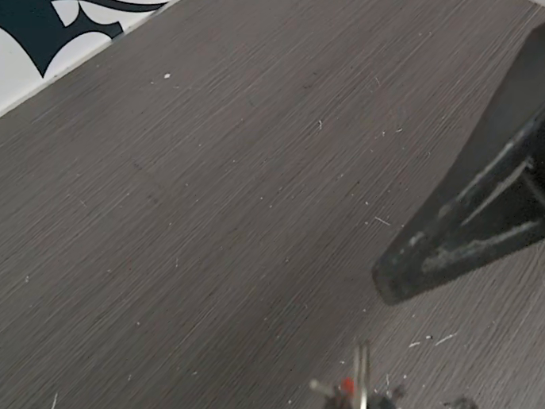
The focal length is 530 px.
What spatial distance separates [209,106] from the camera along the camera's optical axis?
64.0 cm

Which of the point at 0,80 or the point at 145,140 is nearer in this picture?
the point at 145,140

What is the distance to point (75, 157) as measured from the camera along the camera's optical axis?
2.078 ft

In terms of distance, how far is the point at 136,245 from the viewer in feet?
1.823

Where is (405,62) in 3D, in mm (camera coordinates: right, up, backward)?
(166, 164, -622)

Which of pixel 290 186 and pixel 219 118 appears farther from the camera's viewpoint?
pixel 219 118

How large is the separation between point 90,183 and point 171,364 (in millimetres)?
220

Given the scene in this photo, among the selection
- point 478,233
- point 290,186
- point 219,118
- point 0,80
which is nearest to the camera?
point 478,233

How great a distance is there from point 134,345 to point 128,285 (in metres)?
0.056

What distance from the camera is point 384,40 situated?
25.56 inches

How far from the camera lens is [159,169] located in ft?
1.973

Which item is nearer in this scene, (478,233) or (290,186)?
(478,233)

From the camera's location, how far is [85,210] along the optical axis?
1.935 feet

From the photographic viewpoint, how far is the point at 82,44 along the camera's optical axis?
2.427 feet

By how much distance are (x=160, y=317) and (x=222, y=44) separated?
34.6cm

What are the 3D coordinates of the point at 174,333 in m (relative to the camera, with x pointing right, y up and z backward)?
(-0.079, -0.101, -0.499)

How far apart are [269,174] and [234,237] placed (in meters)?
0.075

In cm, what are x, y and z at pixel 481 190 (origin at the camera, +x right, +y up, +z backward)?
(5.3, 0.3, -12.8)

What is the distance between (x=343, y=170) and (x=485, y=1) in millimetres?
319

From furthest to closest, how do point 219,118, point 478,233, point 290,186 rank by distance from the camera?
point 219,118 → point 290,186 → point 478,233

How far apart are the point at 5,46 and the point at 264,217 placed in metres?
0.391

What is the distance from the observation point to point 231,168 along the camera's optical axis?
583mm

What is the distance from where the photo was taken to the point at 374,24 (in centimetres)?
67.0
